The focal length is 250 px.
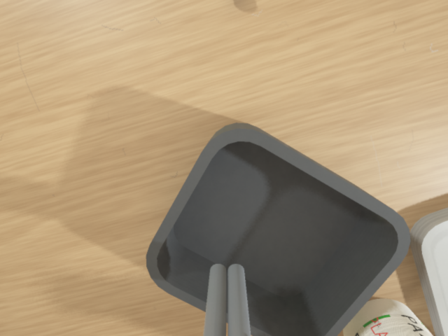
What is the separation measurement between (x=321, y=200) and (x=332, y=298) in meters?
0.063

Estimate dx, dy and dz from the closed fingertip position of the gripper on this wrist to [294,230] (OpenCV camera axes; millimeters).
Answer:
(50, -18, 42)

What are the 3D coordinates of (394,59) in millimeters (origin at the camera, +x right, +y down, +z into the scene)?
(106, -67, 153)

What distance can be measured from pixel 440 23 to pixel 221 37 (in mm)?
131

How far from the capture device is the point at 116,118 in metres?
0.168

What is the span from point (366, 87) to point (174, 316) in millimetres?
224

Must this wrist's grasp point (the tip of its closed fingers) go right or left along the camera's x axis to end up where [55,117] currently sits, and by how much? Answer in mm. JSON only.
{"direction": "left", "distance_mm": 117}

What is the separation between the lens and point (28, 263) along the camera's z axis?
0.199 m

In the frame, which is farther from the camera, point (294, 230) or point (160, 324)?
point (160, 324)

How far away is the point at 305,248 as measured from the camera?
0.601 feet

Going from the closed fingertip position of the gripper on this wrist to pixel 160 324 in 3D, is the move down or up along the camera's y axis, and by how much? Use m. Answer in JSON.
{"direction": "down", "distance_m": 0.069}

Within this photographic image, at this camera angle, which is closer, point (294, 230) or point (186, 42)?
point (186, 42)

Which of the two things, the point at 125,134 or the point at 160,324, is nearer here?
the point at 125,134

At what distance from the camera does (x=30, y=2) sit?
15.3 cm

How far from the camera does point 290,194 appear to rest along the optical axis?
17.4 cm

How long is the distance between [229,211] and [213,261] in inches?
1.68

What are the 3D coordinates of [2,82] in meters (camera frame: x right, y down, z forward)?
(-0.147, -0.057, 0.165)

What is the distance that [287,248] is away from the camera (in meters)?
0.184

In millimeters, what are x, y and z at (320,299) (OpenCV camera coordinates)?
(67, 91, 171)

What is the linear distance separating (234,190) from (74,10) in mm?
151

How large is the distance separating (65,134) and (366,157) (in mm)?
208

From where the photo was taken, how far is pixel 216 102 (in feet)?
0.535

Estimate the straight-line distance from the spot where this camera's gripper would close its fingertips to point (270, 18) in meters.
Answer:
0.156

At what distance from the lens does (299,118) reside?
0.537 ft

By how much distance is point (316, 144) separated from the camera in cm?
16.7
